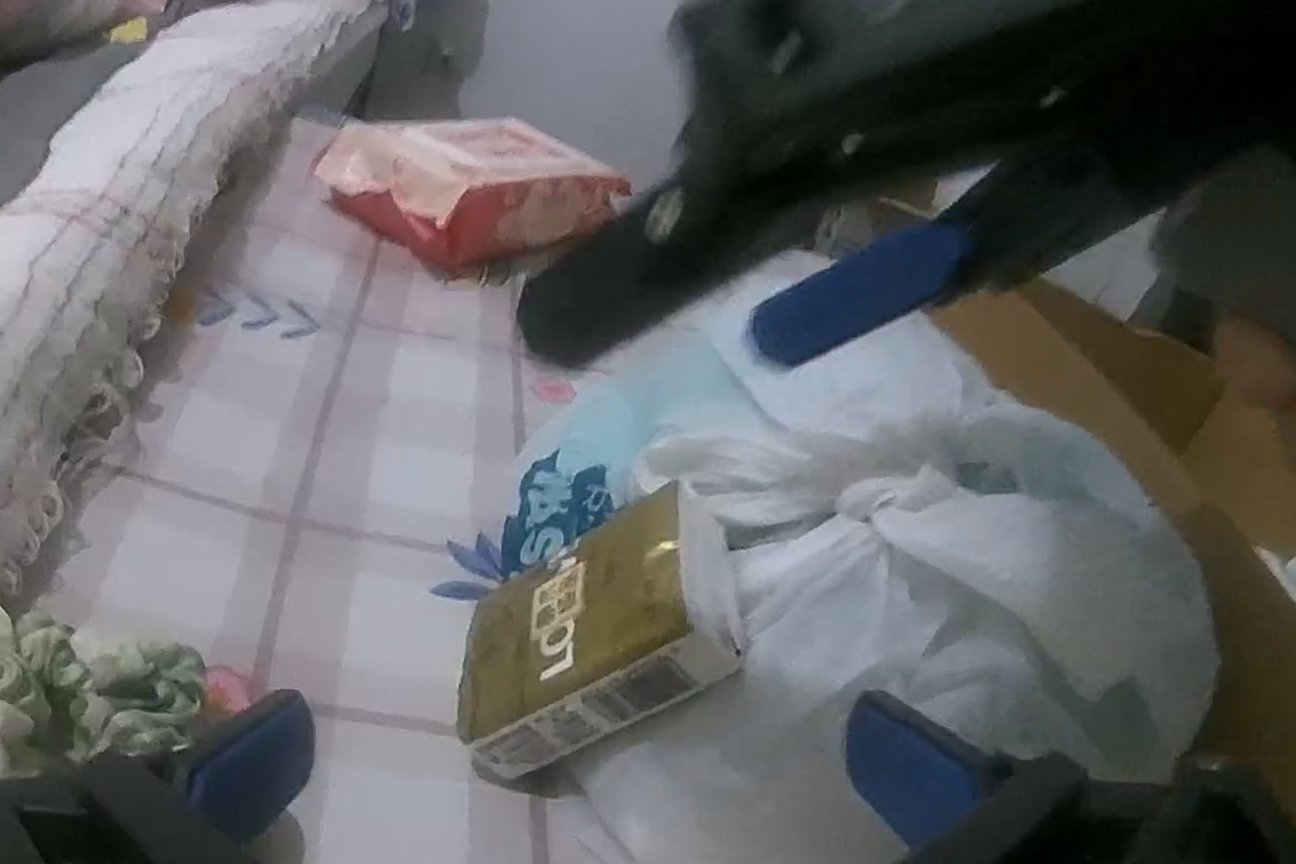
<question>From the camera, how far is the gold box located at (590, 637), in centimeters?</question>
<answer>19.8 cm from the camera.</answer>
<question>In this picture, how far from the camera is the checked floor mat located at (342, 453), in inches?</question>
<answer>Around 11.9 in.</answer>
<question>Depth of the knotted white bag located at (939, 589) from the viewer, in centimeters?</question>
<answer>19.9 cm.</answer>
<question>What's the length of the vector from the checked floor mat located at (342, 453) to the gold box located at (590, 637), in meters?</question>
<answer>I get 0.147 m.</answer>
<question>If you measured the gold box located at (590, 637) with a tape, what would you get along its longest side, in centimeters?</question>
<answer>Approximately 8.1 cm.</answer>
